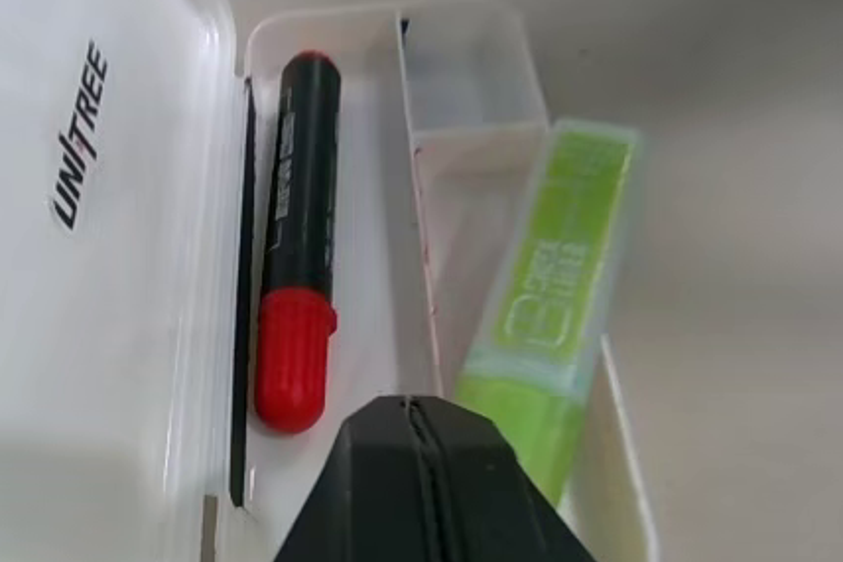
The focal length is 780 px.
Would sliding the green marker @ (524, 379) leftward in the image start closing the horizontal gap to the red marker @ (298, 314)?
yes
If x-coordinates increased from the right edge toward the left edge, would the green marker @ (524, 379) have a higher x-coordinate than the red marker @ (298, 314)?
no
